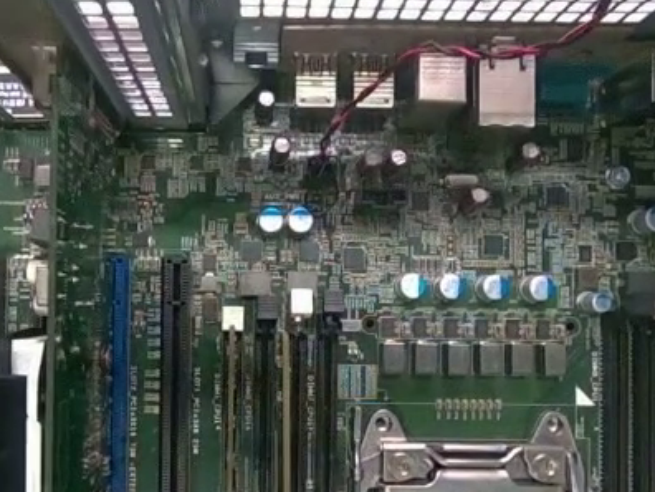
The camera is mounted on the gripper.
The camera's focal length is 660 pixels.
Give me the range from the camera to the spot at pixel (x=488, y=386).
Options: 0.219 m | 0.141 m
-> 0.219 m
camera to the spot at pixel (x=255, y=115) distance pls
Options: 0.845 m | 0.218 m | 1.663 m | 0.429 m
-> 0.218 m
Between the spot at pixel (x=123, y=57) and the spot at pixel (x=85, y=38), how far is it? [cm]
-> 1.4 cm
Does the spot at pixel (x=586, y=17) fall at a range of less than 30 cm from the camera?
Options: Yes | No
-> Yes
